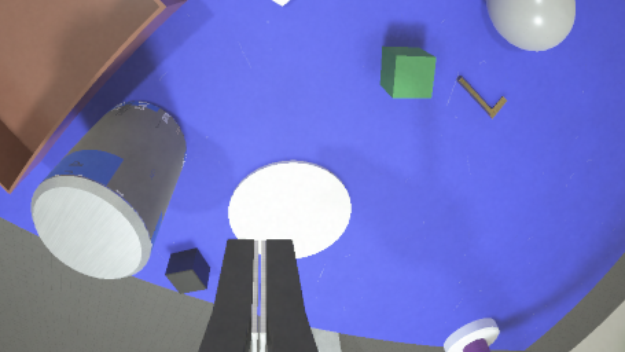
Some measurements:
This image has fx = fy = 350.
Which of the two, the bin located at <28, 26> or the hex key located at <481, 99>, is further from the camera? The hex key
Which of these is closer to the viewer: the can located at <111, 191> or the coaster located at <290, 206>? The can
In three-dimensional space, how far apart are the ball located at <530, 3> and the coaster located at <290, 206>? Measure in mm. 234 mm
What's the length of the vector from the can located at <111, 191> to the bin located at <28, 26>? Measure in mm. 166 mm
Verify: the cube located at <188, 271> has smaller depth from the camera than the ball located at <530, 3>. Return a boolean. False
